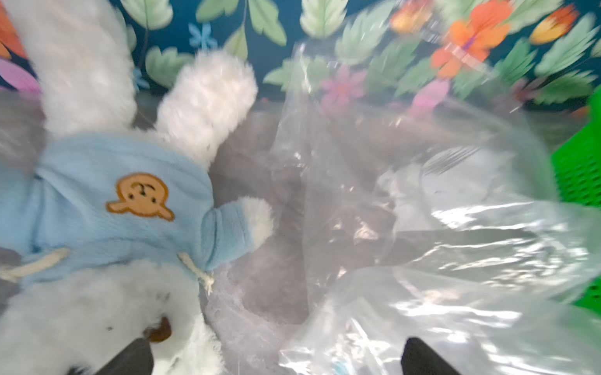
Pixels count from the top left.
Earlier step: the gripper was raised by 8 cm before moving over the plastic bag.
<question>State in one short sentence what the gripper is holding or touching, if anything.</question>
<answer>The gripper doesn't appear to be holding anything.</answer>
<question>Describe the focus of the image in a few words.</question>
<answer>Soft and somewhat blurry</answer>
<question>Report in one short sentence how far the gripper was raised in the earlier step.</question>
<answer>The gripper was raised by 8 cm.</answer>
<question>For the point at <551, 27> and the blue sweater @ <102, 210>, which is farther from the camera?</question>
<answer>point at <551, 27></answer>
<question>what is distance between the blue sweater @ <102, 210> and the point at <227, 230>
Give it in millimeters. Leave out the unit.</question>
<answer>80</answer>
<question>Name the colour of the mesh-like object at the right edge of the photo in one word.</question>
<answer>Green</answer>
